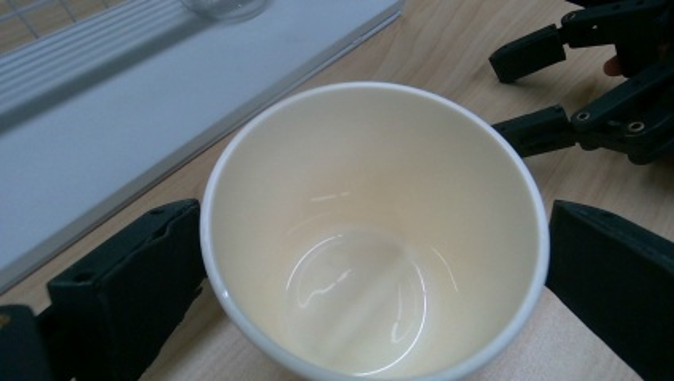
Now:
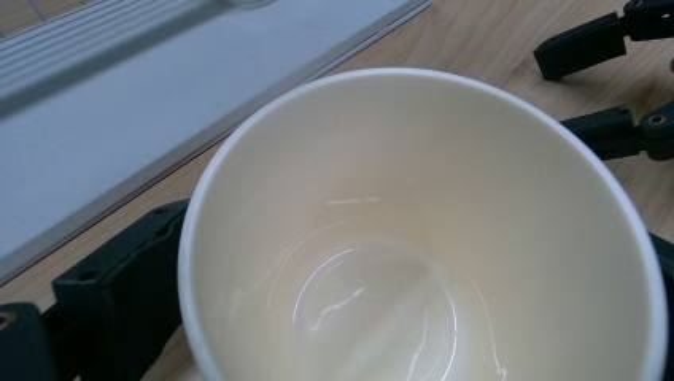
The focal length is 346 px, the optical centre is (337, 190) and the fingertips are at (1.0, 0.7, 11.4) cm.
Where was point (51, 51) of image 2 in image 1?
[47, 67]
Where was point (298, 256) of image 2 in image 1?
[288, 242]
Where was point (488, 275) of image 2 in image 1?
[450, 250]
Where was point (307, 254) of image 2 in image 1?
[296, 240]
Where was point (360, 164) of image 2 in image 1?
[338, 160]
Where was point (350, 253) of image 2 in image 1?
[333, 240]
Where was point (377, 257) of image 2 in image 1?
[357, 241]
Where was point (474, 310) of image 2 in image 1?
[440, 281]
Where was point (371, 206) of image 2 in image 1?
[349, 199]
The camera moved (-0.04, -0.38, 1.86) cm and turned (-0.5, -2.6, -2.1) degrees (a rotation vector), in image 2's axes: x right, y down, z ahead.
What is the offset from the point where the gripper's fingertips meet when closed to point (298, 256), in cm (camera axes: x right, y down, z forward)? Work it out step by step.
Match in image 1: (288, 242)
Lens distortion: small
With the camera's turn undone = (288, 242) rotated by (0.5, 2.6, 2.1) degrees = (302, 237)
Shift in y = 237 - 256 = -19 px
Pixels from centre = 237 - 190 = 47 px
Depth = (focal length * move down - pixels from centre * move ahead) / shift = (346 * (-0.38) - 47 * 1.86) / (-19) = (-131.48 - 87.42) / (-19) = -218.9 / (-19) = 11.5 cm
Right of the camera = (x - centre x) * depth / focal length = (298 - 337) * 11.5 / 346 = -1.3 cm
Down from the camera = (y - centre y) * depth / focal length = (256 - 190) * 11.5 / 346 = 2.2 cm
Offset = (right, down, depth) - fingertips = (-1.3, 2.2, 11.5) - (1.0, 0.7, 11.4) = (-2.3, 1.5, 0.1) cm
Between the fingers? maybe
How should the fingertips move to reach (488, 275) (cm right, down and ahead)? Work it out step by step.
Match in image 1: (450, 250)
Lens distortion: small
With the camera's turn undone = (450, 250) rotated by (0.5, 2.6, 2.1) degrees = (465, 252)
Shift in x = 465 - 488 = -23 px
Pixels from centre = 465 - 337 = 128 px
Depth = (focal length * move right - pixels from centre * move ahead) / shift = (346 * (-0.04) - 128 * 1.86) / (-23) = (-13.84 - 238.08) / (-23) = -251.92 / (-23) = 11.0 cm
Right of the camera = (x - centre x) * depth / focal length = (488 - 337) * 11.0 / 346 = 4.8 cm
Down from the camera = (y - centre y) * depth / focal length = (275 - 190) * 11.0 / 346 = 2.7 cm
Offset = (right, down, depth) - fingertips = (4.8, 2.7, 11.0) - (1.0, 0.7, 11.4) = (3.8, 2.0, -0.4) cm
Between the fingers? maybe
